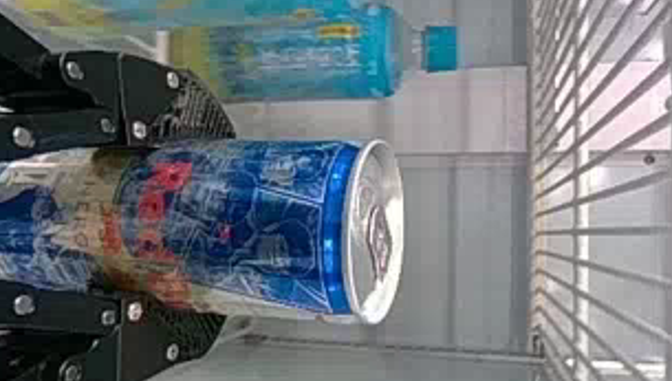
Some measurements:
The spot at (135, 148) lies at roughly 15.2 cm from the camera.
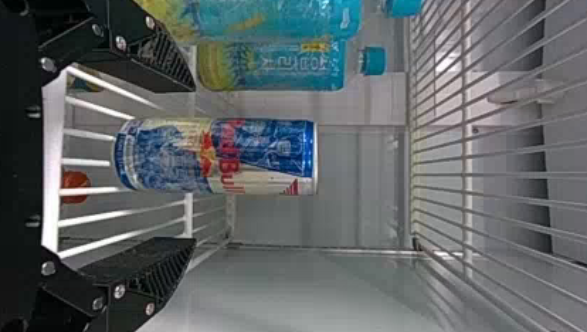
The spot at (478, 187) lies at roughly 47.5 cm from the camera.
